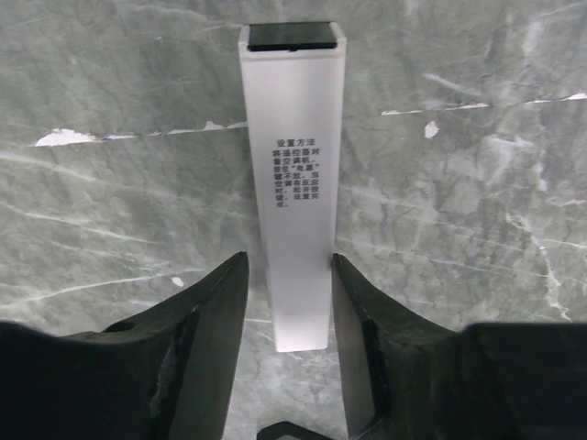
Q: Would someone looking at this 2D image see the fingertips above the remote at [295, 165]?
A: no
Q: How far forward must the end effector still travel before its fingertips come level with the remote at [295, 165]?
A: 0.3 in
